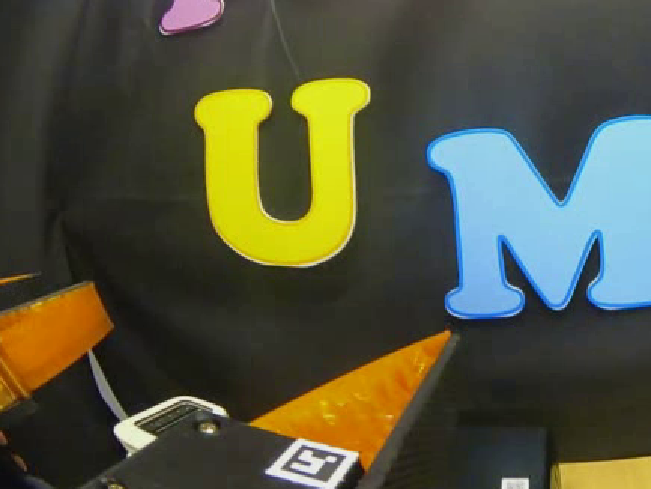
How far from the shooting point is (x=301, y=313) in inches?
30.25

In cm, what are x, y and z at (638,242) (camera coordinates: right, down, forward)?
(39.3, 1.1, 52.5)

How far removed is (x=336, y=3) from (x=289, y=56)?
117mm

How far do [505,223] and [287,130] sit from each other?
1.183 ft

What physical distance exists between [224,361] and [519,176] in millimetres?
637

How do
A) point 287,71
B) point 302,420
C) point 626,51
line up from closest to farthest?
point 302,420 → point 626,51 → point 287,71

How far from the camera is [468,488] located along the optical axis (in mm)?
464

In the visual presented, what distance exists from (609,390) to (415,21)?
667mm

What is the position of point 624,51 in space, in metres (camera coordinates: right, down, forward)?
(0.380, -0.286, 0.492)

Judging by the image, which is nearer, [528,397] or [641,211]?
[641,211]

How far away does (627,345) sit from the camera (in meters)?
0.554

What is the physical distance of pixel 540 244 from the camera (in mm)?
586

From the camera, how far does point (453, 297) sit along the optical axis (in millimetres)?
655

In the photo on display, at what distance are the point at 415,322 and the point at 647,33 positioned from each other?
571 mm

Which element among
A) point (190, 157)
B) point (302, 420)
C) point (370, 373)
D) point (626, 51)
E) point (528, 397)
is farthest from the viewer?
point (190, 157)

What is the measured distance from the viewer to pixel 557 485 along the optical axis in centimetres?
52.0

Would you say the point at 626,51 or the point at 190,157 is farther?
the point at 190,157

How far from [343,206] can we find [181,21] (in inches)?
20.62

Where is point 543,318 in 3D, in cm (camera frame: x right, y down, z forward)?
(28.2, 12.1, 60.3)

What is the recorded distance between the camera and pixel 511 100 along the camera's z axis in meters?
0.573

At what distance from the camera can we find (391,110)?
65.2cm

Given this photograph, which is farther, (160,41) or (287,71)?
(160,41)

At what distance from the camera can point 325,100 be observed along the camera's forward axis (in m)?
0.693
